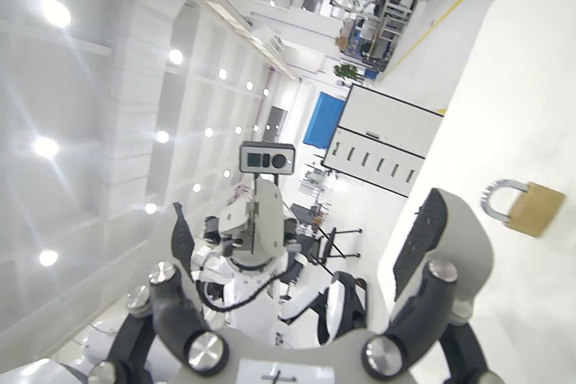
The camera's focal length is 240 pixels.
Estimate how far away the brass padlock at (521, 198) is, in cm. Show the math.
Physical size ~ 4.4 cm
Opposite edges: (511, 229), (528, 182)
Size in pixels = sqrt((528 - 511)**2 + (229 - 182)**2) = 50 px
Distance from the camera = focal length * physical size / size in pixels = 240 * 4.4 / 50 = 21.1 cm
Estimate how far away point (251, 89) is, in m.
5.80
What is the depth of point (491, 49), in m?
0.38
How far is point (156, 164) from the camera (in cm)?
423.4
